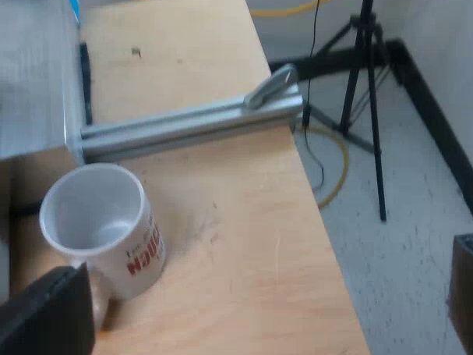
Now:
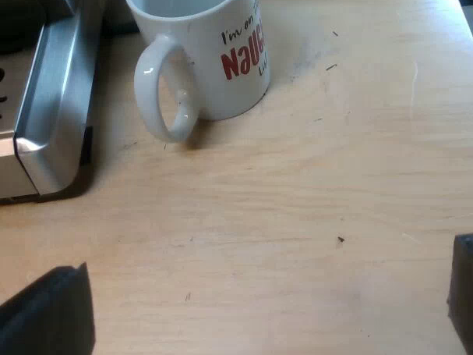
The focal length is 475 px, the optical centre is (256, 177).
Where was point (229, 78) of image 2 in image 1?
[133, 274]
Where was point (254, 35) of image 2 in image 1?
[151, 239]
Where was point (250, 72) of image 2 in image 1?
[150, 262]
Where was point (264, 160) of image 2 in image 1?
[168, 333]
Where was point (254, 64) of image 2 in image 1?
[153, 256]
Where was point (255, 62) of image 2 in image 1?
[153, 254]
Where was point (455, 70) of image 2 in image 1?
[306, 236]
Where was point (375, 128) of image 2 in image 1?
[252, 293]
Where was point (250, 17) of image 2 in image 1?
[147, 230]
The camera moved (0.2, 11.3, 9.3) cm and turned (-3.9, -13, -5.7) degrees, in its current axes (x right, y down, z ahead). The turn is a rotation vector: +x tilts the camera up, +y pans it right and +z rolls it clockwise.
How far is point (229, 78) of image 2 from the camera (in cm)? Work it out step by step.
In image 1: (133, 274)
Lens distortion: small
With the camera's turn undone = (133, 274) rotated by (3.9, 13, 5.7) degrees = (237, 231)
Parallax in y = 231 − 78 = 153 px
Pixels from centre = 231 − 177 = 54 px
Depth = (focal length × move down − pixels from centre × move ahead) / parallax = (475 × 11.3 − 54 × 9.3) / 153 = (5367.5 − 502.2) / 153 = 4865.3 / 153 = 31.8 cm
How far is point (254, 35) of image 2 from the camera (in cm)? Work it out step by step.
In image 1: (151, 239)
Lens distortion: small
With the camera's turn undone = (151, 239) rotated by (3.9, 13, 5.7) degrees = (257, 200)
Parallax in y = 200 − 35 = 165 px
Pixels from centre = 200 − 177 = 23 px
Depth = (focal length × move down − pixels from centre × move ahead) / parallax = (475 × 11.3 − 23 × 9.3) / 165 = (5367.5 − 213.9) / 165 = 5153.6 / 165 = 31.2 cm
